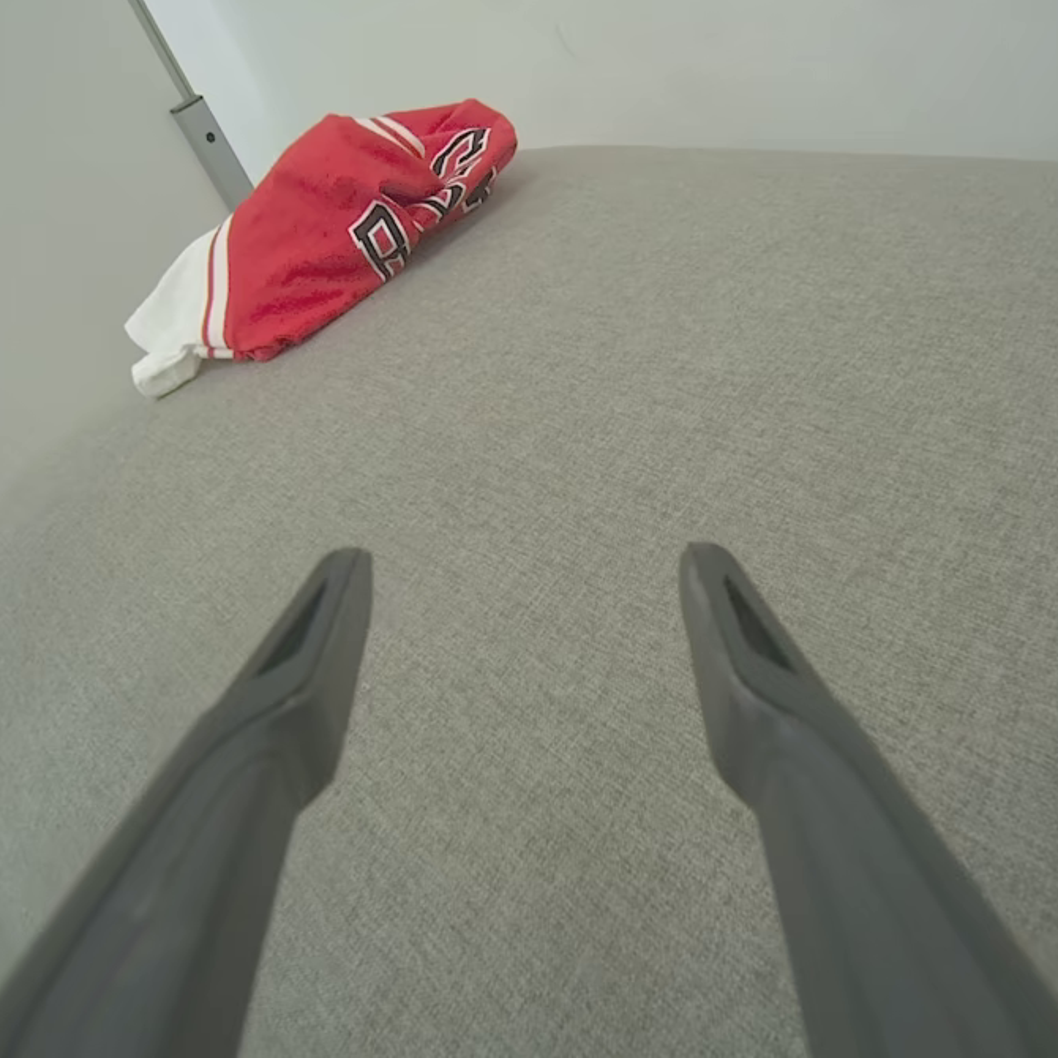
(1) Width of the garment please. A rough figure will do.
Solution: about 7 cm
(2) What is the longest measurement of the garment? A rough figure will do.
Solution: about 26 cm
(3) the depth at the garment? A rough figure will do.
Solution: about 37 cm
